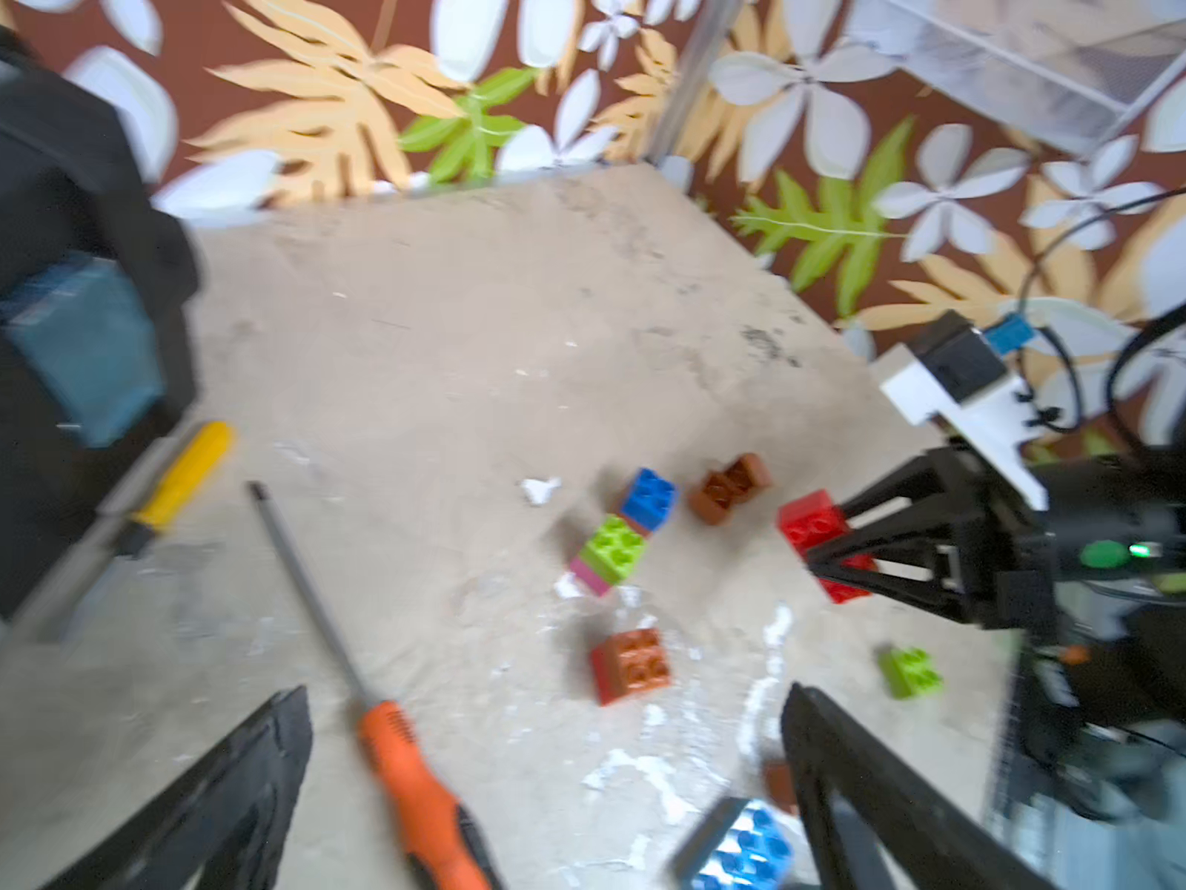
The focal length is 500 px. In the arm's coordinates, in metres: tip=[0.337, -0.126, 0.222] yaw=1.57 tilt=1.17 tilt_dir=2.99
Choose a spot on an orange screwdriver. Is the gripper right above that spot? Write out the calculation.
Orange screwdriver: pixel (442, 842)
Spot straight below the gripper: (421, 805)
Error right in the picture ≈ 0.010 m
Error up in the picture ≈ -0.013 m
Picture right, in the arm's axes = (cos(yaw), sin(yaw)) = (cos(1.57), sin(1.57)) = (0.001, 1.000)
Picture up, in the arm's axes = (-sin(yaw), cos(yaw)) = (-1.000, 0.001)
Move = error right × picture right + error up × picture up = 0.010 × (0.001, 1.000) + (-0.013) × (-1.000, 0.001) = (0.013, 0.010) m
New position = tip + move = (0.337, -0.126) + (0.013, 0.010) = (0.350, -0.116) m
Distance to move = √(0.013² + 0.010²) = 0.016 m
Lined up (within 0.02 m)? 0.016 < 0.02, so yes
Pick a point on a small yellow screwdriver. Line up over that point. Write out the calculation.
Small yellow screwdriver: pixel (180, 483)
Spot straight below the gripper: (421, 805)
Error right in the picture ≈ -0.156 m
Error up in the picture ≈ 0.137 m
Picture right, in the arm's axes = (cos(yaw), sin(yaw)) = (cos(1.57), sin(1.57)) = (0.001, 1.000)
Picture up, in the arm's axes = (-sin(yaw), cos(yaw)) = (-1.000, 0.001)
Move = error right × picture right + error up × picture up = -0.156 × (0.001, 1.000) + 0.137 × (-1.000, 0.001) = (-0.137, -0.156) m
New position = tip + move = (0.337, -0.126) + (-0.137, -0.156) = (0.200, -0.282) m
Distance to move = √((-0.137)² + (-0.156)²) = 0.208 m
Lined up to begin with (within 0.02 m)? 0.208 ≥ 0.02, so no
